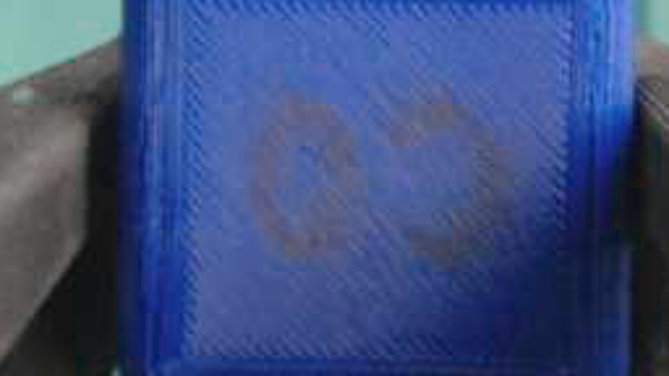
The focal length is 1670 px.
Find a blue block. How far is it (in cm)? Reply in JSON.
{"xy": [377, 118], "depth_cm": 13.7}
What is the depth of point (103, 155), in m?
0.14
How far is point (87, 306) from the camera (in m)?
0.14
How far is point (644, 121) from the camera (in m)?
0.14
